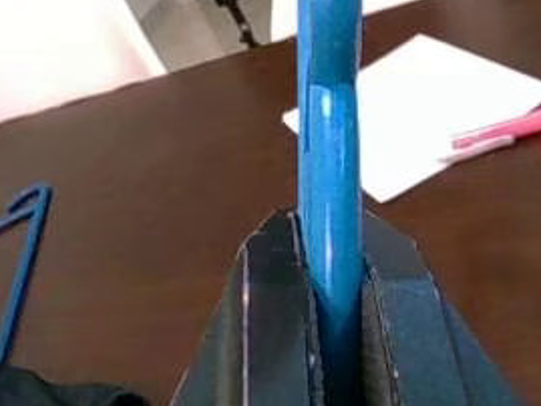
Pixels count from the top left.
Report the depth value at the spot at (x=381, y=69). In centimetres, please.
50.8cm
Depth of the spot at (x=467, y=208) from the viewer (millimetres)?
357mm
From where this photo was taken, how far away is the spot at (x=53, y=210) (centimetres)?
55.9cm
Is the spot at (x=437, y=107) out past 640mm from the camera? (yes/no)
no
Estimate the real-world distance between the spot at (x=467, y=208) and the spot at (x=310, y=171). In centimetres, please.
28.3cm
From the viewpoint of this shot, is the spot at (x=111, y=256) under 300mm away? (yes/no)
no
